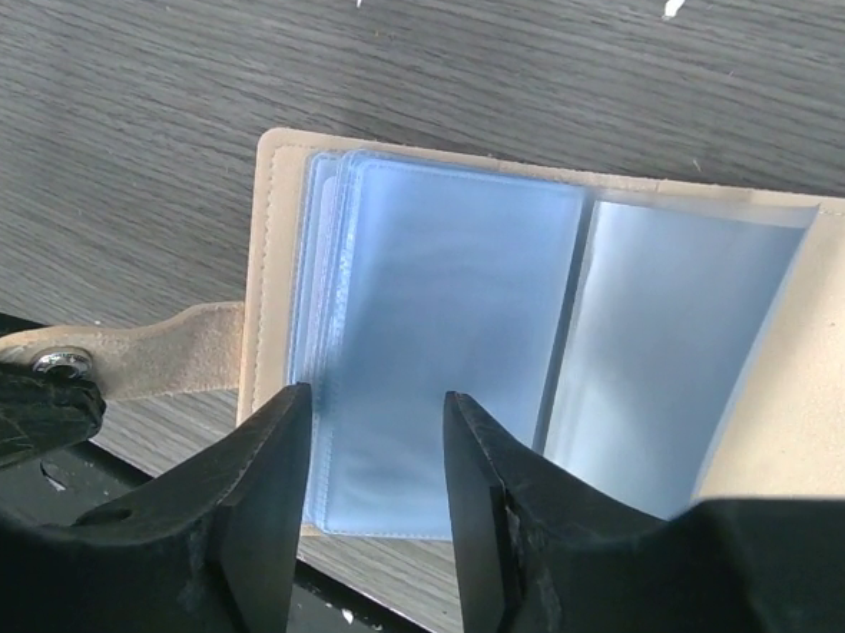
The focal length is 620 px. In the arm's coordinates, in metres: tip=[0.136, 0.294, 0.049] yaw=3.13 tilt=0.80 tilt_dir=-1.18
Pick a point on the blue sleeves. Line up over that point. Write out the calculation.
Blue sleeves: pixel (447, 307)
Going straight down, the gripper lands at: (377, 402)
Error right in the picture ≈ 0.015 m
Error up in the picture ≈ 0.023 m
Picture right, in the arm's axes = (cos(yaw), sin(yaw)) = (cos(3.13), sin(3.13)) = (-1.000, 0.012)
Picture up, in the arm's axes = (-sin(yaw), cos(yaw)) = (-0.012, -1.000)
Move = error right × picture right + error up × picture up = 0.015 × (-1.000, 0.012) + 0.023 × (-0.012, -1.000) = (-0.015, -0.023) m
Goal = tip + move = (0.136, 0.294) + (-0.015, -0.023) = (0.121, 0.271) m
Length of the move = √((-0.015)² + (-0.023)²) = 0.027 m
Lined up already (within 0.02 m)? 0.027 ≥ 0.02, so no
